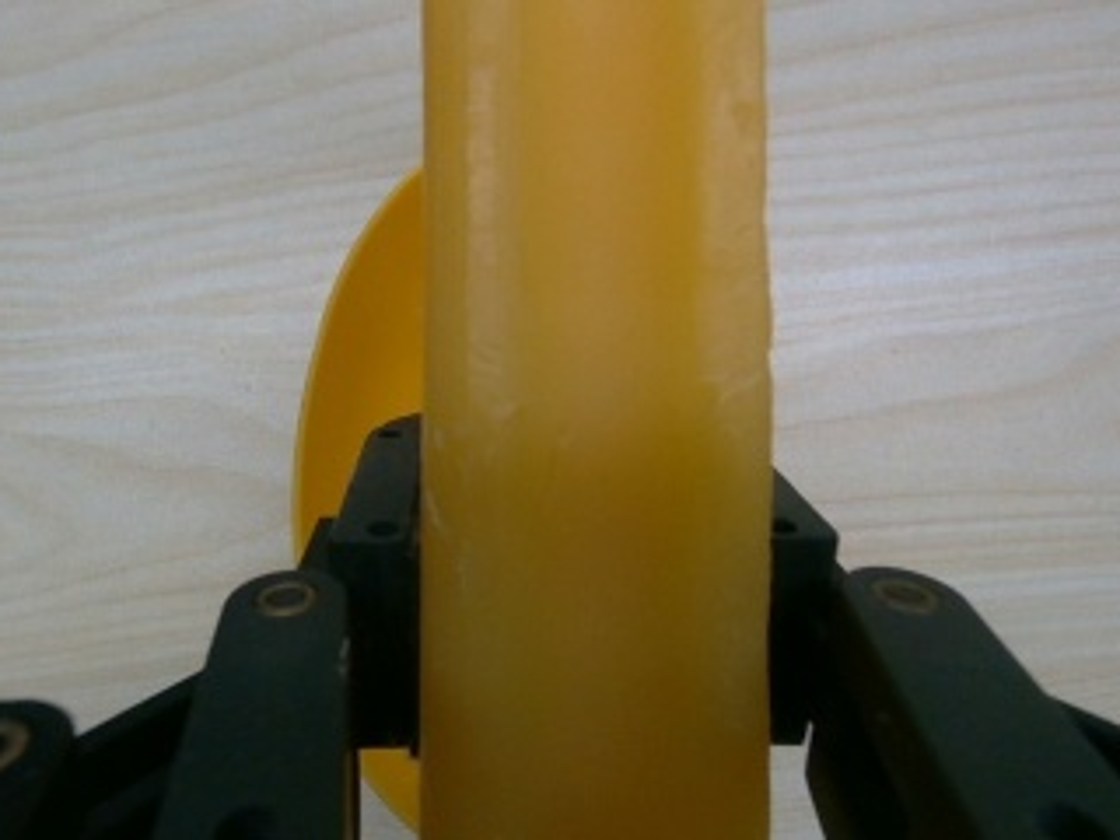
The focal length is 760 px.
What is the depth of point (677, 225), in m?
0.065
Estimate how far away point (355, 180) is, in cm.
20.0
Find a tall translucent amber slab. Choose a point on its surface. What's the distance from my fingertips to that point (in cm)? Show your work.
Where the fingertips would meet: pixel (551, 471), depth ~ 11.4 cm
Tall translucent amber slab: pixel (596, 306), depth ~ 6.5 cm
Forward = object depth - fingertip depth = 6.5 - 11.4 = -4.9 cm
Right of the fingertips ~ 0.0 cm
Down from the fingertips ~ -1.7 cm
Distance = sqrt(forward**2 + right**2 + down**2) = sqrt((-4.9)**2 + 0.0**2 + (-1.7)**2) = 5.2 cm
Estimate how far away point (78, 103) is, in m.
0.204
